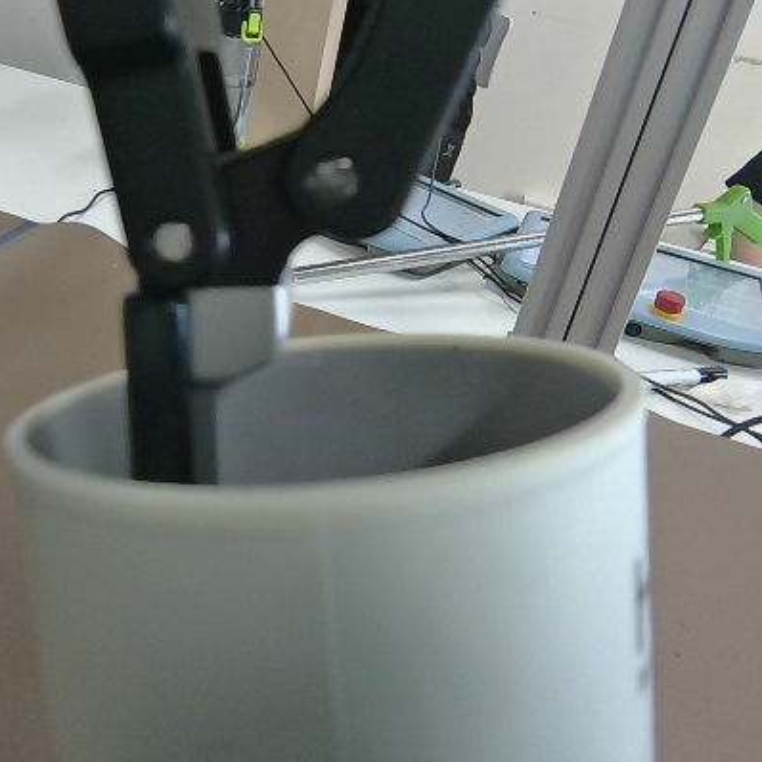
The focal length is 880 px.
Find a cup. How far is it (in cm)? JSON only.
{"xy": [404, 579], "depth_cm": 9.5}
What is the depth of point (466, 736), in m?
0.099
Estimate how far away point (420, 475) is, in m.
0.096
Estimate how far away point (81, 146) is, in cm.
117.6
